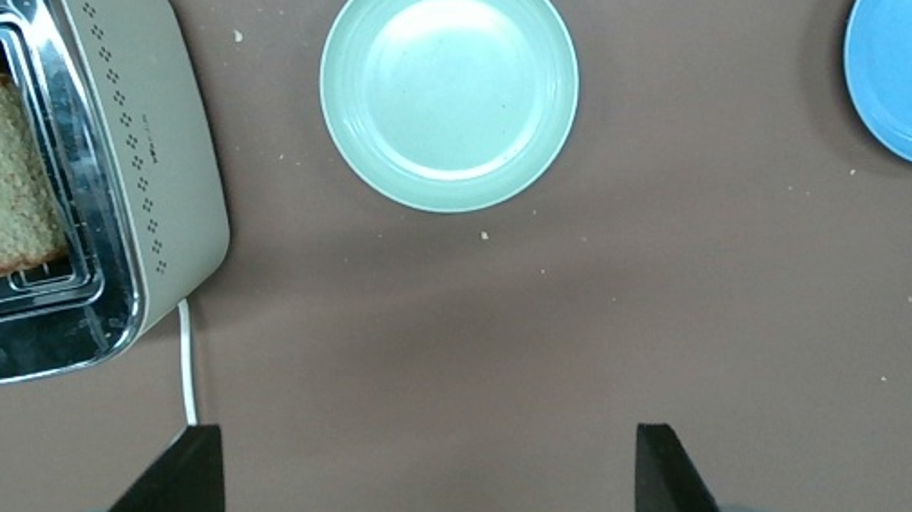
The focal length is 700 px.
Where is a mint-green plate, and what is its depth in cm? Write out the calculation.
Position in the image: (447, 58)
Edges: (334, 140), (562, 26)
Size in pixels = √((562 - 334)² + (140 - 26)²) = 255 px
Real size ≈ 19.8 cm
Distance from the camera = focal length × real size / size in pixels = 700 × 19.8 / 255 = 54.4 cm
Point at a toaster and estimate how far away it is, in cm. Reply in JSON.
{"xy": [85, 35], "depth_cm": 39.5}
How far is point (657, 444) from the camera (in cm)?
13.7
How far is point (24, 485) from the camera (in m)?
0.610
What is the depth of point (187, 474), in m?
0.132
